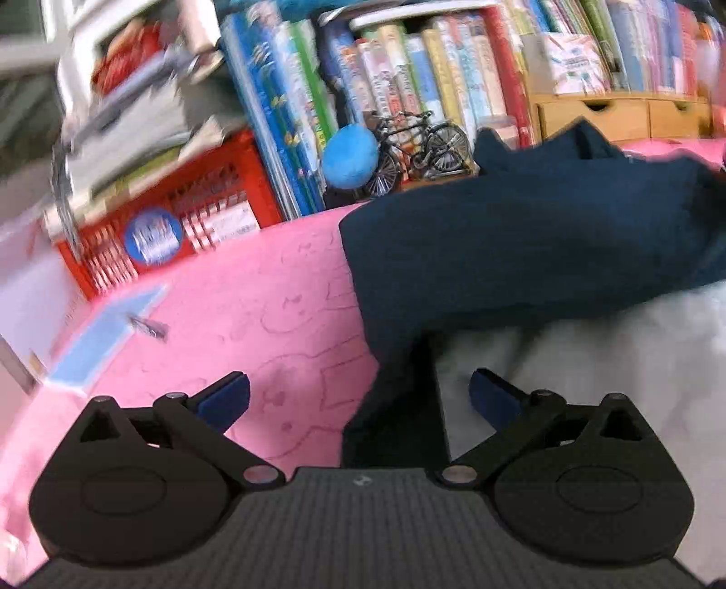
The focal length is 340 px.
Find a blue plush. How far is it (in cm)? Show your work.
Pixel: (351, 150)
Endpoints: (322, 156), (378, 156)
Apparent span = 378 - 322 = 56 px
True span ≈ 6.2 cm
Depth = focal length * true span / apparent span = 340 * 6.2 / 56 = 37.6 cm
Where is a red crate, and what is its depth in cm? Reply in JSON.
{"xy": [225, 176], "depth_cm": 36.0}
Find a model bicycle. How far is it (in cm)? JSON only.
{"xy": [444, 152], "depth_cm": 40.9}
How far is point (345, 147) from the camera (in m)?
0.349
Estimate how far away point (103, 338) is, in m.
0.306
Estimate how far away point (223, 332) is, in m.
0.244
